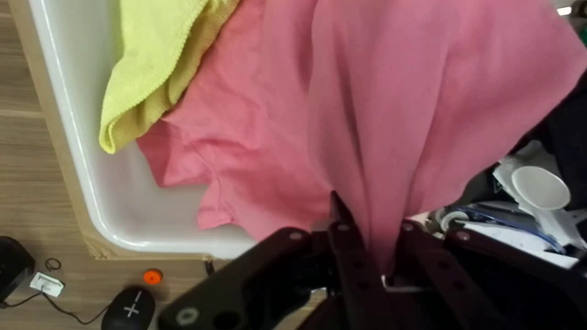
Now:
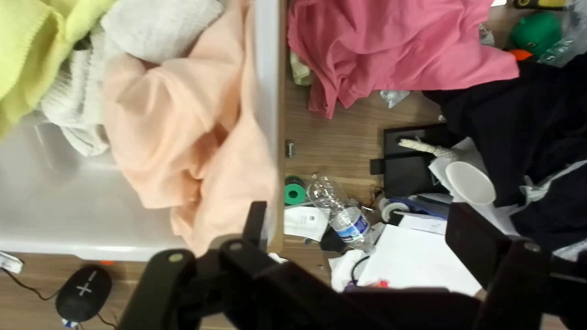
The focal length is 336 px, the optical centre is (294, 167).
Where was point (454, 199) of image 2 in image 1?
[519, 205]
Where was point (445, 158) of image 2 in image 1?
[509, 165]
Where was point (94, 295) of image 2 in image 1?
[138, 318]
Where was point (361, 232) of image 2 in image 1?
hidden
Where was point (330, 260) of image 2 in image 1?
hidden
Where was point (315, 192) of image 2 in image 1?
hidden
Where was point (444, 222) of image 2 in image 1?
[504, 230]
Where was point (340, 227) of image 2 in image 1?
hidden
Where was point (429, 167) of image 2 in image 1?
[493, 173]
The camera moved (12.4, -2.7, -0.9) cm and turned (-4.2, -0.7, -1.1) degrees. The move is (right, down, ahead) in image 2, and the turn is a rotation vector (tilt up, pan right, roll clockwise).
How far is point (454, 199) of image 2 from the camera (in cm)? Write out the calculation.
Match in image 1: (519, 205)
Lens distortion: small
Without the rotation = (519, 205) rotated by (4.2, 0.7, 1.1) degrees = (523, 185)
Disparity in x = 523 − 454 = 69 px
Pixels from centre = 523 − 294 = 229 px
Depth = (focal length × move right − pixels from centre × move ahead) ÷ disparity = (336 × 12.4 − 229 × (-0.9)) ÷ 69 = (4166.4 − (-206.1)) ÷ 69 = 4372.5 ÷ 69 = 63.4 cm
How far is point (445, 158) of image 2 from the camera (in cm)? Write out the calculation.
Match in image 1: (509, 165)
Lens distortion: small
Without the rotation = (509, 165) rotated by (4.2, 0.7, 1.1) degrees = (516, 144)
Disparity in x = 516 − 445 = 71 px
Pixels from centre = 516 − 294 = 222 px
Depth = (focal length × move right − pixels from centre × move ahead) ÷ disparity = (336 × 12.4 − 222 × (-0.9)) ÷ 71 = (4166.4 − (-199.8)) ÷ 71 = 4366.2 ÷ 71 = 61.5 cm
